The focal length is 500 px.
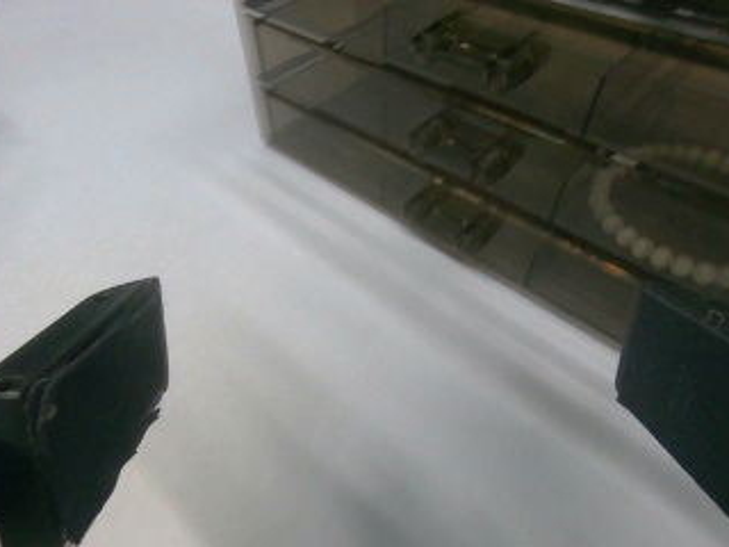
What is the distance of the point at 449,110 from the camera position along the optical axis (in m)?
0.168

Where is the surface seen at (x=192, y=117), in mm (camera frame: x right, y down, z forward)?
(-99, -90, 279)

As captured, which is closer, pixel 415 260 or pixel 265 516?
pixel 265 516

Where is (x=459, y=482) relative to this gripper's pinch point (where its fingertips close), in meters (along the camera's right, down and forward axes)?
(0.025, 0.057, 0.040)

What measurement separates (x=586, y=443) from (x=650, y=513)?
0.024 meters

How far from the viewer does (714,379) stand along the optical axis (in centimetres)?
7.4

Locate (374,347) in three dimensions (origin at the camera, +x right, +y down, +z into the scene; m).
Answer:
(0.004, 0.027, 0.183)

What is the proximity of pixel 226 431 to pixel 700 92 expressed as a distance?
0.162m

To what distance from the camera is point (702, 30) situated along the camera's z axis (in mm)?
110

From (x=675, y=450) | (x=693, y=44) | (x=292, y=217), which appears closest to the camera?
(x=675, y=450)

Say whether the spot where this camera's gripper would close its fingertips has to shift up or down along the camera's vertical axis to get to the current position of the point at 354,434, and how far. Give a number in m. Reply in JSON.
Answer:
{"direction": "down", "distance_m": 0.046}

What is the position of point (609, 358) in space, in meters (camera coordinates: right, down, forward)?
(0.086, 0.030, 0.178)

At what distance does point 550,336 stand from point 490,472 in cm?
5.7

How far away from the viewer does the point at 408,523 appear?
14.5cm

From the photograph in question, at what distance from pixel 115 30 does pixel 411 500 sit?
0.375m

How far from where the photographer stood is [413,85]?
172mm

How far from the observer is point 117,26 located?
35.8cm

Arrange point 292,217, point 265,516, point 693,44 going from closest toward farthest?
point 693,44, point 265,516, point 292,217

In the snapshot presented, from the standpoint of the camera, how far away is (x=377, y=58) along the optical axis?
17.5 cm

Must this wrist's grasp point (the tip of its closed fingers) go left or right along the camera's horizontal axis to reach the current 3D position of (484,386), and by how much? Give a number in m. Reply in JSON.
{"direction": "right", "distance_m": 0.037}

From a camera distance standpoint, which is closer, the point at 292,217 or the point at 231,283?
the point at 231,283

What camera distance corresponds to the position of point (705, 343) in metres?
0.075

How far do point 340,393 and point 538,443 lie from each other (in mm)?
66

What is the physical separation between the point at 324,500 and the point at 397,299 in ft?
0.258

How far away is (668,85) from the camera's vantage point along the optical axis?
0.119 meters

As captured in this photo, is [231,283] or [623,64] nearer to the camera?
[623,64]

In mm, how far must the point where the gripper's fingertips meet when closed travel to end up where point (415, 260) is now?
98
